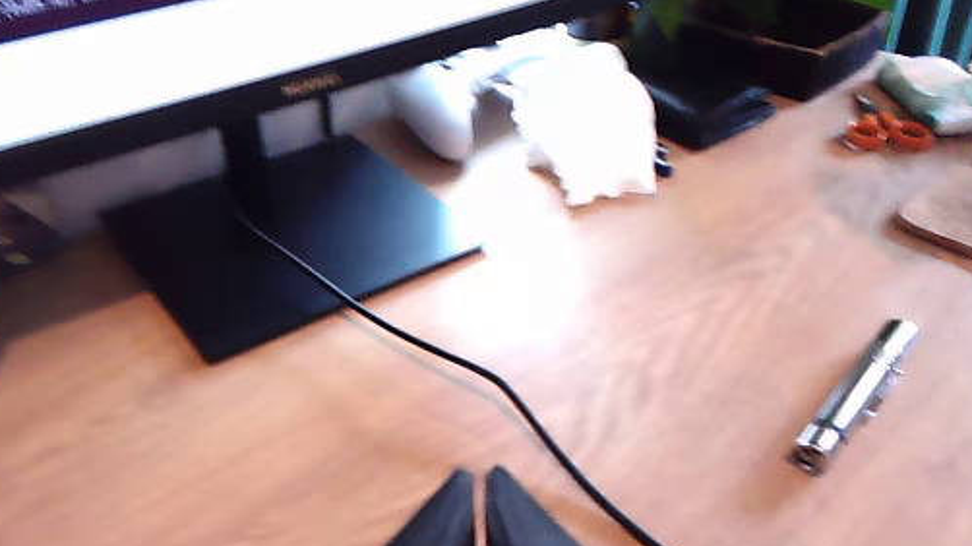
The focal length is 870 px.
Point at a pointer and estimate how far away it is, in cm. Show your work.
Pixel: (858, 394)
Endpoints: (839, 381), (877, 411)
Size in the image = √((877 - 839)² + (411 - 381)²) = 48 px
Actual size ≈ 2.3 cm
Distance = focal length · actual size / size in the image = 870 · 2.3 / 48 = 41.7 cm
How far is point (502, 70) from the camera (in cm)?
60.2
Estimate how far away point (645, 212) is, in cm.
56.0
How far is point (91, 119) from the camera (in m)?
0.392
